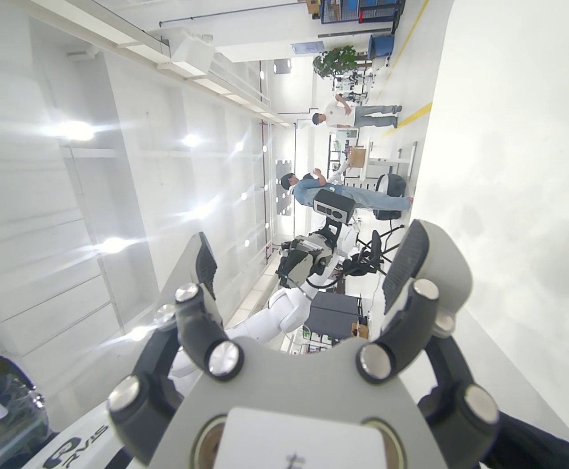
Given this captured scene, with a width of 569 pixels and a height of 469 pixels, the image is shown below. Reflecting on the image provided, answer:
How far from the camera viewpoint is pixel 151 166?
3.402 meters

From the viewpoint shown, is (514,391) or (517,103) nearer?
(514,391)

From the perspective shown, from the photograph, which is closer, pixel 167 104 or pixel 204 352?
pixel 204 352

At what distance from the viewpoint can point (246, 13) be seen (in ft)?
13.599

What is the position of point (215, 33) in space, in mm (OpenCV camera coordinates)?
(-1854, -4019, 4285)

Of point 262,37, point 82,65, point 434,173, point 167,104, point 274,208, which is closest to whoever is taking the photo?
point 434,173

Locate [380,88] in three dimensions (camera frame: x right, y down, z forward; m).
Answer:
(2.000, -3.326, 5.024)

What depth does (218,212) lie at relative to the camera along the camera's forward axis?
4.986m

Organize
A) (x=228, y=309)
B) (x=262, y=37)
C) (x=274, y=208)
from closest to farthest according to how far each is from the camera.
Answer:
(x=262, y=37), (x=228, y=309), (x=274, y=208)

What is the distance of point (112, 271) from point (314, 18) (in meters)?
6.034

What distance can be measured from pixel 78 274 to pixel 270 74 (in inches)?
270.61

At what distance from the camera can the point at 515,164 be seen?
9.30 inches

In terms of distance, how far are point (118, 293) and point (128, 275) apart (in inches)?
11.77

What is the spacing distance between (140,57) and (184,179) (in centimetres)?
196.5

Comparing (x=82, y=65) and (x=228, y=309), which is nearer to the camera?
(x=82, y=65)

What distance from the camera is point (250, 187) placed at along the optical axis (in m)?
6.026

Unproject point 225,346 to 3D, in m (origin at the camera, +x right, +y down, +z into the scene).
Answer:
(-0.024, 0.040, 0.062)

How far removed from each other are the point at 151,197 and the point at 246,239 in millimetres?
3083

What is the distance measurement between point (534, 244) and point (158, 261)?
455.1 centimetres

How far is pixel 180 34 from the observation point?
11.471 ft

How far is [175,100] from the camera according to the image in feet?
12.225

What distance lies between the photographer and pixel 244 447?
0.145ft

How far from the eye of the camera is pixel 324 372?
5.8cm
